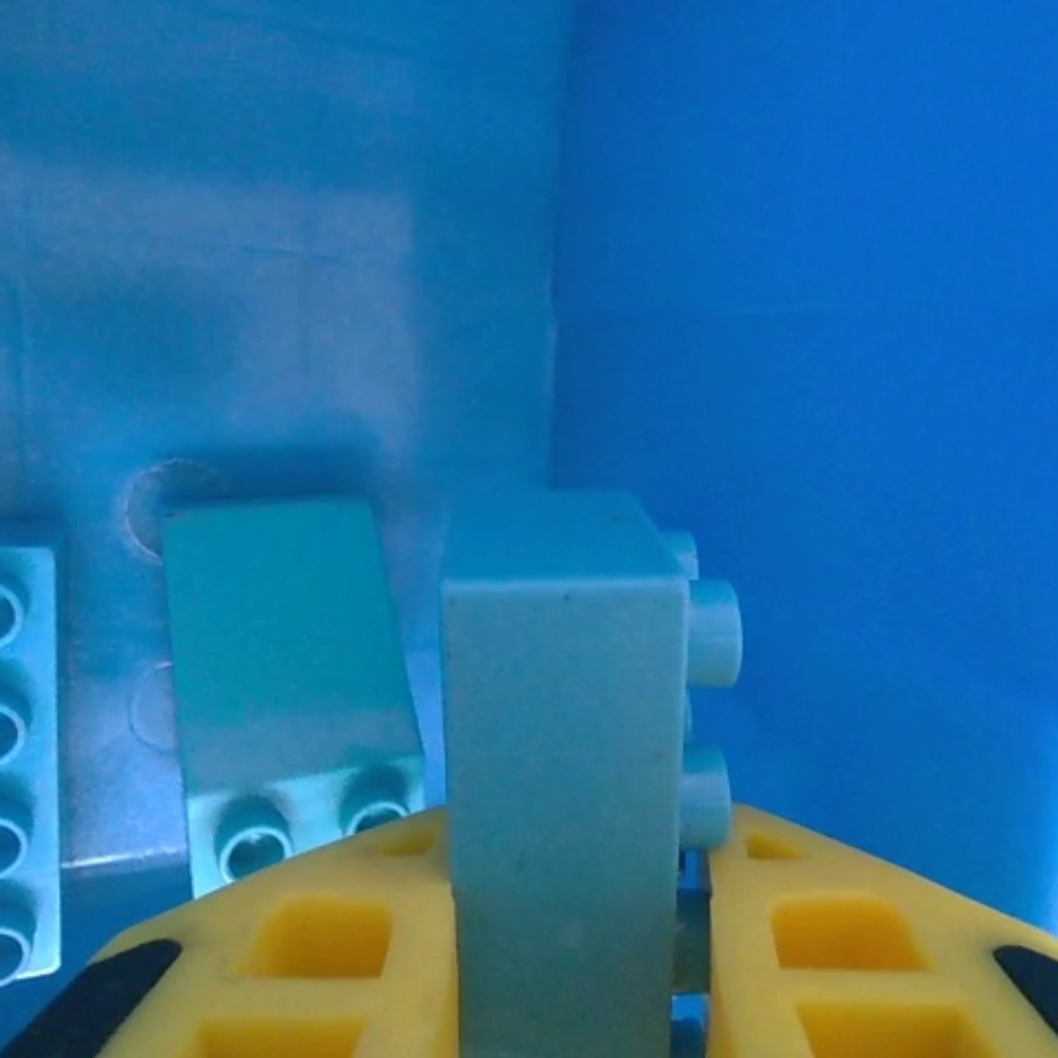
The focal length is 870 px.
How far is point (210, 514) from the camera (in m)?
0.133
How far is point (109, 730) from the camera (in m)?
0.141
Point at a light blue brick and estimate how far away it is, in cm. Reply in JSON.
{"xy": [571, 605], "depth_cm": 6.6}
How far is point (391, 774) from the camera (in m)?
0.121
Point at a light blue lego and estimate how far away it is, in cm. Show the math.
Position in the image: (298, 726)
Opposite edges: (178, 702), (406, 683)
Apparent size = √((406 − 178)² + (702 − 683)²) = 229 px
Physical size ≈ 3.1 cm
Depth = focal length × physical size ÷ apparent size = 870 × 3.1 ÷ 229 = 11.8 cm
